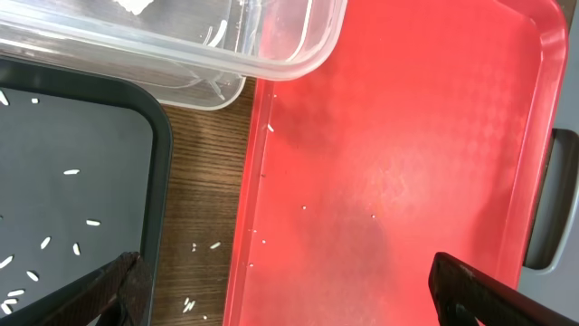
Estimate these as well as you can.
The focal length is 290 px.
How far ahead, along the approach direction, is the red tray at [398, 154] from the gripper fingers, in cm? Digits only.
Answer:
14.3
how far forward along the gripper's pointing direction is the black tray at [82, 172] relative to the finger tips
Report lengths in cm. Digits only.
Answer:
6.7
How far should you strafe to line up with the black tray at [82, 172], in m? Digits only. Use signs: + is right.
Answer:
-0.110
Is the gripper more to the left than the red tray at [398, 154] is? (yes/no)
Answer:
Yes
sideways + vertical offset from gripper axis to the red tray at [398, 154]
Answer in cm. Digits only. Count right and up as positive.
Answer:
(8.7, -2.4)
